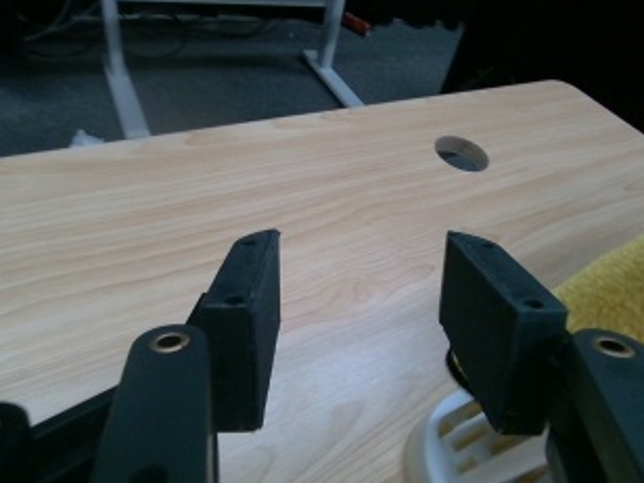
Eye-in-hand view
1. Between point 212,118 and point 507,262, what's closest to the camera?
Point 507,262.
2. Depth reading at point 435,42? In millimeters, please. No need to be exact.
2216 mm.
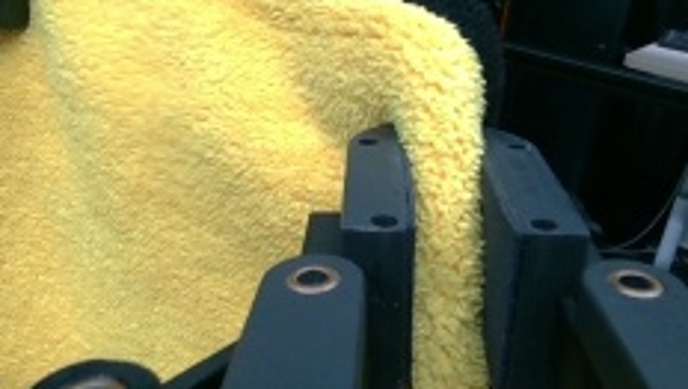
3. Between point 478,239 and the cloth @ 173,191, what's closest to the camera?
Point 478,239.
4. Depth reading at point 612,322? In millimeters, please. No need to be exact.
61 mm.
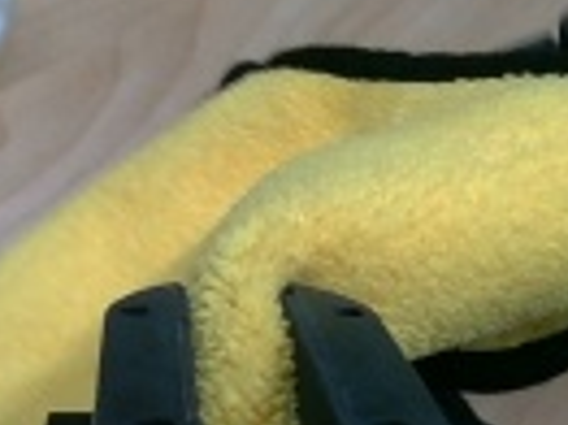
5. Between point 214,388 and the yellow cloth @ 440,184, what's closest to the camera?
Point 214,388.
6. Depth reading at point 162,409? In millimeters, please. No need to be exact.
79 mm.
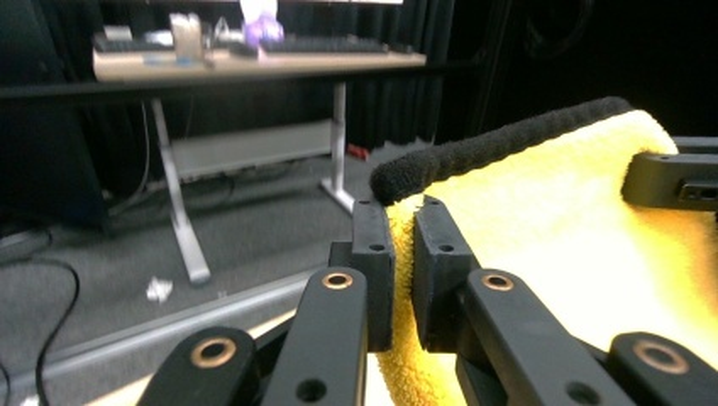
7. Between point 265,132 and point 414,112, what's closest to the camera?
Point 265,132.
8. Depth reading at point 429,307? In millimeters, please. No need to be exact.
82 mm.
